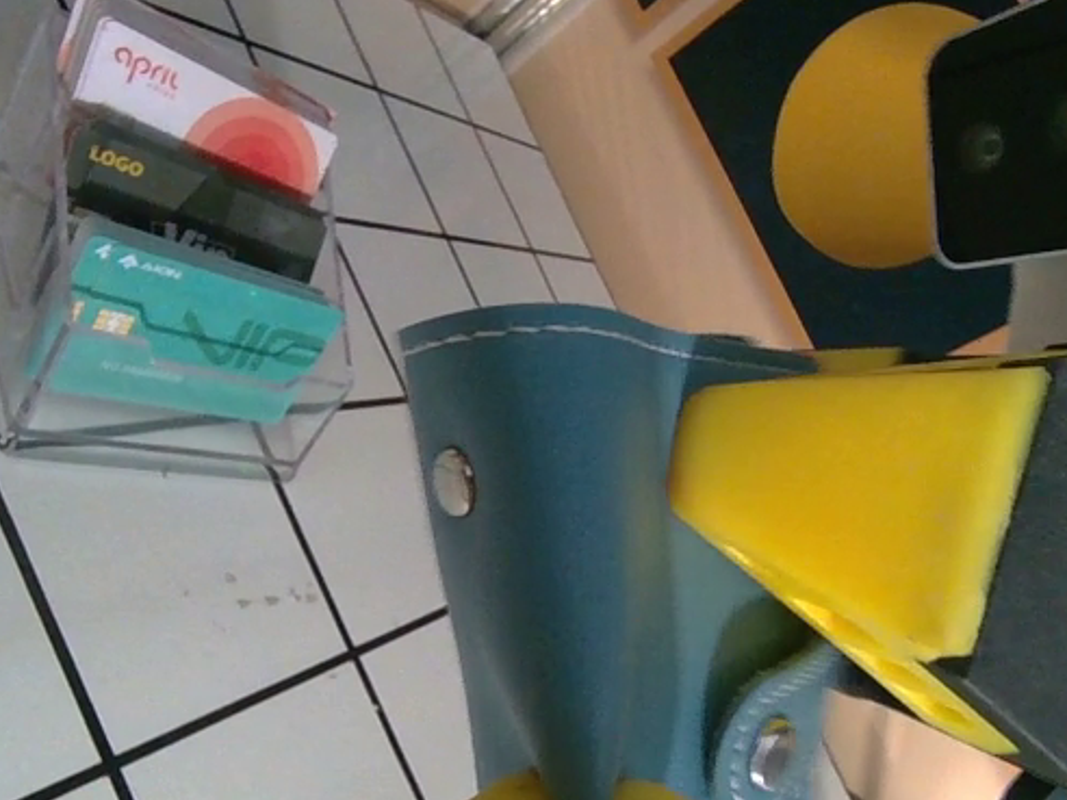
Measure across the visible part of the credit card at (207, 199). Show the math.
True size ≈ 8.7 cm
Edge pixels: (70, 155), (324, 238)
Size in pixels = √((324 - 70)² + (238 - 155)²) = 267 px
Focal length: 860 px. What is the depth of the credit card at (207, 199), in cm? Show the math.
Depth = focal length × true size / size in pixels = 860 × 8.7 / 267 = 28.0 cm
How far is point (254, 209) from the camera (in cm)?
29.0
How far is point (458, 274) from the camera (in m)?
0.499
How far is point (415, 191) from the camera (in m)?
0.499
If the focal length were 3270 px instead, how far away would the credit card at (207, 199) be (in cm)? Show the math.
Depth = focal length × true size / size in pixels = 3270 × 8.7 / 267 = 106.6 cm
